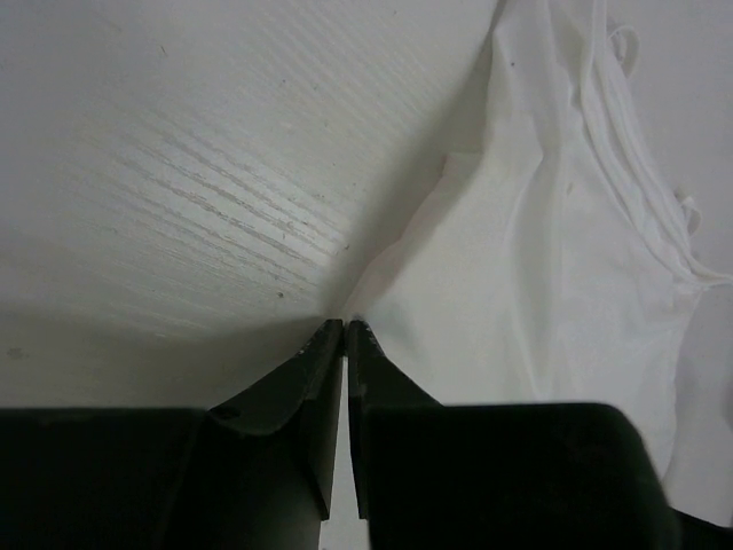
How far off is pixel (158, 313) from whoever took this picture, in cm?
=> 11.8 centimetres
I want to know how far the clothes near (538, 287) is from pixel (462, 135). [cm]
=> 9.3 centimetres
Does pixel (703, 167) lie beyond 62 centimetres of the camera? Return a boolean.
=> false
Pixel (543, 148) closer than pixel (196, 217)? Return a boolean.
=> false
